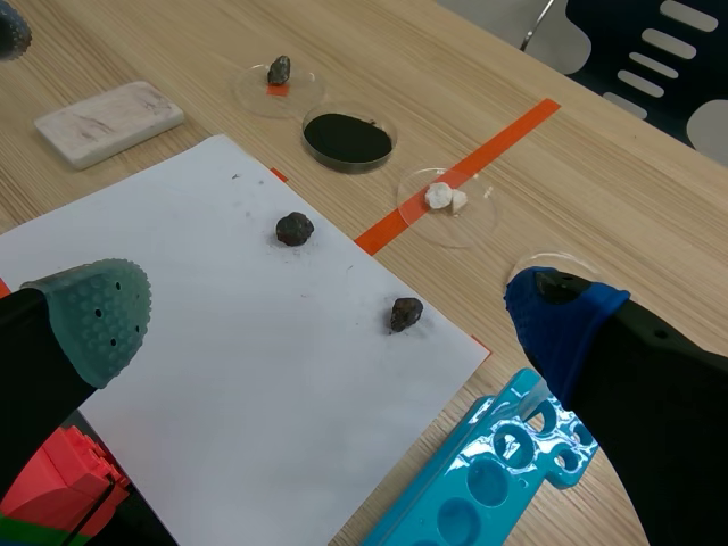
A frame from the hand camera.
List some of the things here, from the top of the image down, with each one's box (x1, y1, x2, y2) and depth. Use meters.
1. black chair: [566, 0, 728, 146], 0.959 m
2. dark rock: [267, 56, 291, 85], 0.439 m
3. dish of black powder: [304, 113, 392, 164], 0.416 m
4. white paper sheet: [0, 136, 487, 546], 0.279 m
5. white stone: [424, 182, 453, 209], 0.379 m
6. white stone: [452, 190, 468, 216], 0.381 m
7. dark rock: [275, 212, 314, 246], 0.332 m
8. dark rock: [390, 298, 423, 332], 0.303 m
9. red plastic object: [0, 427, 129, 537], 0.204 m

